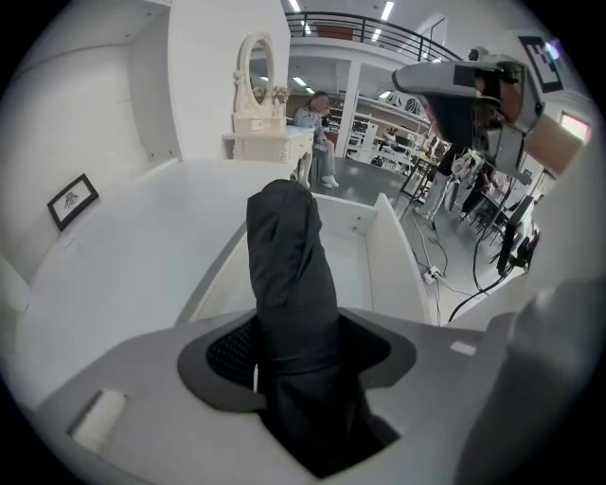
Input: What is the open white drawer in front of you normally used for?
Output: It is normally used for storing things out of sight.
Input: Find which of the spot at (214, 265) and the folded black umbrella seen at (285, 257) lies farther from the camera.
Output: spot at (214, 265)
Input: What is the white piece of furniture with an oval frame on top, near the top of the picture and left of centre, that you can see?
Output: A dressing table
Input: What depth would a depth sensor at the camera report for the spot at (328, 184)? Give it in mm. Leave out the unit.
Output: 1964
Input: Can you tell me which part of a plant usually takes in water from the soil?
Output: The roots
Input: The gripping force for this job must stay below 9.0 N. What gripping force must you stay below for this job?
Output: 9.0 N
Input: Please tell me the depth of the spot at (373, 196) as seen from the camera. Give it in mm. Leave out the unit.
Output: 2149
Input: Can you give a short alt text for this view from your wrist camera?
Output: A robot gripper holds a black fabric-covered object above an open white drawer, with a busy workspace in the background.
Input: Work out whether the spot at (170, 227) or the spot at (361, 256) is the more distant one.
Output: spot at (361, 256)
